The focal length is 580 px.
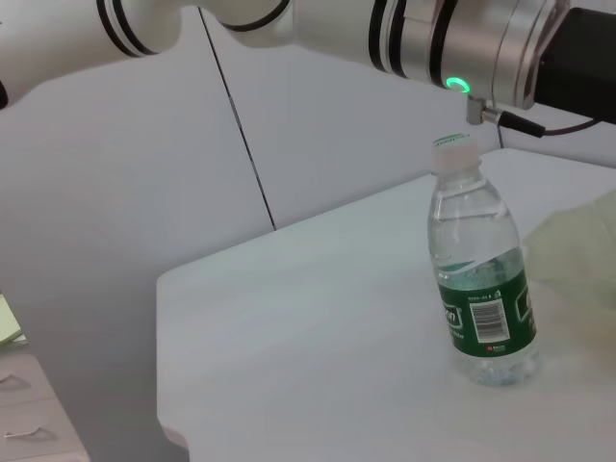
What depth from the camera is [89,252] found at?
2.796ft

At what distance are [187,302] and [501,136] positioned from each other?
58.1 centimetres

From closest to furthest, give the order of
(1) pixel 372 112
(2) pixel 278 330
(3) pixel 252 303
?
(2) pixel 278 330
(3) pixel 252 303
(1) pixel 372 112

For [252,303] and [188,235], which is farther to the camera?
[188,235]

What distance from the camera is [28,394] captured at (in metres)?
1.358

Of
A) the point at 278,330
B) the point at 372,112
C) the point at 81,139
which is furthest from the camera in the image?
the point at 372,112

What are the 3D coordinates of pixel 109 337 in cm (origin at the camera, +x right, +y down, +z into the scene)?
(-31.2, 16.0, 89.2)

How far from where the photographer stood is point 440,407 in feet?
1.366

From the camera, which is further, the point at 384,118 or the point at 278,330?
the point at 384,118

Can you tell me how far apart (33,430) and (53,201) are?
81.6 cm

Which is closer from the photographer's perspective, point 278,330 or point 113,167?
point 278,330

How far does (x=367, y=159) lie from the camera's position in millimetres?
937

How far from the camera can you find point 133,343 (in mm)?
905

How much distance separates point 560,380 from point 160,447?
0.742 m

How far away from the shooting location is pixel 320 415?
0.448 metres

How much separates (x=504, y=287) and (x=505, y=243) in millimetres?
29

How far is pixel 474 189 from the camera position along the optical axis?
38.5 centimetres

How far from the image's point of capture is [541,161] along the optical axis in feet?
2.813

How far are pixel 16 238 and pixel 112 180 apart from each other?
0.496ft

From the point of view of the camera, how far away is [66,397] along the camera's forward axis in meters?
0.897

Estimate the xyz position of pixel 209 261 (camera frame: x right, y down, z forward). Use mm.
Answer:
(-157, 44, 869)

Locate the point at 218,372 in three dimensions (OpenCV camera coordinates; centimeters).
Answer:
(-9.2, 13.3, 55.6)

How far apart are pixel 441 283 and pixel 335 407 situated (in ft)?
0.427
